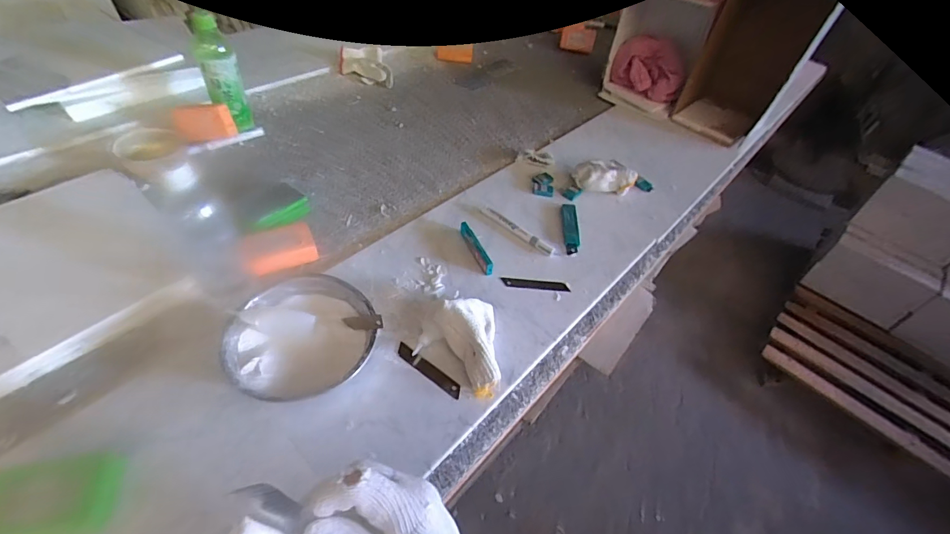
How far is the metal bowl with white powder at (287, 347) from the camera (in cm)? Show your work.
Edge pixels: (222, 337), (376, 337)
Real size ≈ 18.2 cm
Size in the image = 376 - 222 = 154 px
Focal length ≈ 430 px
Distance from the camera = focal length × real size / size in the image = 430 × 18.2 / 154 = 50.8 cm
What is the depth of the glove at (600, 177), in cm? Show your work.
Edge pixels: (570, 173), (638, 178)
Real size ≈ 12.7 cm
Size in the image = √((638 - 570)² + (178 - 173)²) = 68 px
Distance from the camera = focal length × real size / size in the image = 430 × 12.7 / 68 = 80.3 cm
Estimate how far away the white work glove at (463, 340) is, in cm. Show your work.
Edge pixels: (477, 298), (477, 397)
Real size ≈ 12.1 cm
Size in the image = 397 - 298 = 99 px
Distance from the camera = focal length × real size / size in the image = 430 × 12.1 / 99 = 52.6 cm
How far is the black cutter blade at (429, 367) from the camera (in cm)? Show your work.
Edge pixels: (398, 346), (460, 394)
Real size ≈ 9.4 cm
Size in the image = √((460 - 398)² + (394 - 346)²) = 78 px
Distance from the camera = focal length × real size / size in the image = 430 × 9.4 / 78 = 51.8 cm
